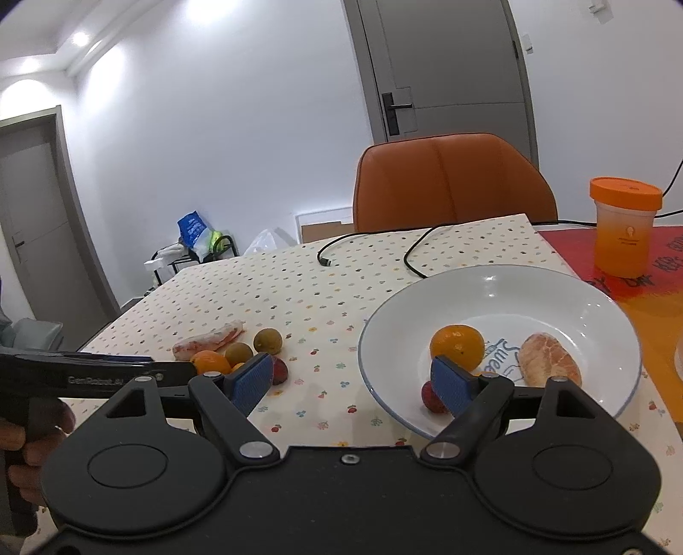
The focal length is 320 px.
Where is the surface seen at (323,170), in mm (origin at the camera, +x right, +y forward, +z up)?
(-152, 1704, 625)

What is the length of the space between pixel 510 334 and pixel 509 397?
0.612ft

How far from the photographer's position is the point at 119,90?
5.193ft

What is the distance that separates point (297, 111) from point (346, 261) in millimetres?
1454

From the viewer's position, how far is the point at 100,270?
84.13 inches

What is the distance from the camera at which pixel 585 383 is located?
0.167m

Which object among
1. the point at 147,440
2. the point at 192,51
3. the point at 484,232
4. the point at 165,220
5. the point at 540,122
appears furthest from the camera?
the point at 165,220

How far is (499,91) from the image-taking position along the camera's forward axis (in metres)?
1.320

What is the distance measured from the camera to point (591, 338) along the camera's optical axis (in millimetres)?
191

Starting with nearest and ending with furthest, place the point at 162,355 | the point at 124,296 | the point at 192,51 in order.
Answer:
1. the point at 162,355
2. the point at 192,51
3. the point at 124,296

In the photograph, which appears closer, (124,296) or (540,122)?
(540,122)

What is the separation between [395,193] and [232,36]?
5.535 feet

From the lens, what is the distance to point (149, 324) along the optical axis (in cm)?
41.6

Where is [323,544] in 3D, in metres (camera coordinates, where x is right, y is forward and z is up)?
(-0.004, 0.035, -0.038)

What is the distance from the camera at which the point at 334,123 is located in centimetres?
157.8

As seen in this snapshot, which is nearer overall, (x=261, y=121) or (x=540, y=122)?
(x=540, y=122)

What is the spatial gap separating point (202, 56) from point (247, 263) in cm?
178.4

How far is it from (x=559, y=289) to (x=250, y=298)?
14.65 inches

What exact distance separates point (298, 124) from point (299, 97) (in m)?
0.155

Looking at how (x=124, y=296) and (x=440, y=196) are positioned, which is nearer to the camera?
(x=440, y=196)

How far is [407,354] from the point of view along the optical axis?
23.9 cm

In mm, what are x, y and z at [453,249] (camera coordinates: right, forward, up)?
(143, 424, 45)

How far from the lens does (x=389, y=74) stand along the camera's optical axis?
1392mm
